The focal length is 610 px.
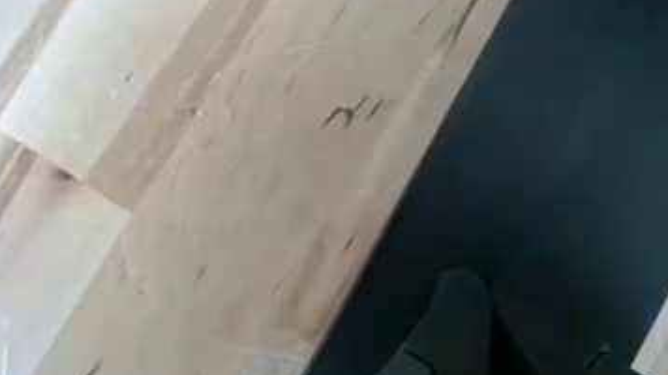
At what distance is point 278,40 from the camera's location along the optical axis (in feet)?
0.387

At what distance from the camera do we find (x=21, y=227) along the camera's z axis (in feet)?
0.413

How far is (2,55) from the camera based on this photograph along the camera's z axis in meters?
0.127

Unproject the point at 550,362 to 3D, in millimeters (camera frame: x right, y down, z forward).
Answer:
(25, 20, 68)

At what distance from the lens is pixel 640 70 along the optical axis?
10.3 centimetres

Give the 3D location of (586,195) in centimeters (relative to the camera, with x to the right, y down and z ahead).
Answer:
(4.5, 0.1, 10.4)

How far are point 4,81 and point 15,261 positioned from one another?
34mm

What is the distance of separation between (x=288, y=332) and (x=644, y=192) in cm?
7.1

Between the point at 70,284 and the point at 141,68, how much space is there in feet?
0.141

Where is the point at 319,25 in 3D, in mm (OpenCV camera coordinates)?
(-2, -30, 117)

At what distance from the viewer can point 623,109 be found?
10.3 centimetres

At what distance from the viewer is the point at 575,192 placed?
10.5 cm

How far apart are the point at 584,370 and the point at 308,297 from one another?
0.061 metres

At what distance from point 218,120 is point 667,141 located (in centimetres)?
8.3

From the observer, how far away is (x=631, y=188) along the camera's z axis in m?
0.103

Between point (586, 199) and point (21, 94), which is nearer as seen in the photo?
point (586, 199)

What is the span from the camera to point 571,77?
105 mm

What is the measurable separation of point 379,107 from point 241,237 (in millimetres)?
36

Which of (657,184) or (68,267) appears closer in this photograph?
(657,184)

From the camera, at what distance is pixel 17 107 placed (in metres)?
0.126
